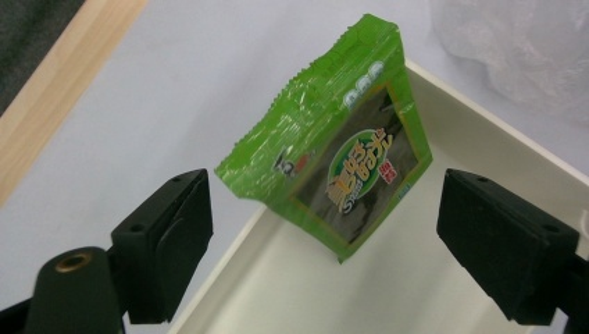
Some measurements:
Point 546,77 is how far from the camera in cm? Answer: 25.8 cm
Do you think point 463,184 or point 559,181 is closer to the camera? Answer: point 463,184
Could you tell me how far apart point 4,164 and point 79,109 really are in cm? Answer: 9.1 cm
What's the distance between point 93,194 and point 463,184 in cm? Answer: 30.0 cm
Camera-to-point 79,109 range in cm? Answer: 27.9 cm
